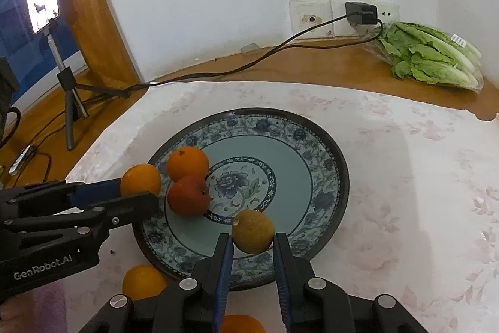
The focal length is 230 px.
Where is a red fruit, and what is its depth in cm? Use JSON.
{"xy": [189, 195], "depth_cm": 15.9}
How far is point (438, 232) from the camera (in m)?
0.129
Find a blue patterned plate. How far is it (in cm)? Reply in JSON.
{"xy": [314, 139], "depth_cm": 19.5}
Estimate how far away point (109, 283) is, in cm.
15.1
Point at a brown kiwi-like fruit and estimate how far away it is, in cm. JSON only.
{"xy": [254, 231], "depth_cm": 11.3}
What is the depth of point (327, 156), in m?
0.180
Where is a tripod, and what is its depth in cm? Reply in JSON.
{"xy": [67, 79], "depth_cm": 29.6}
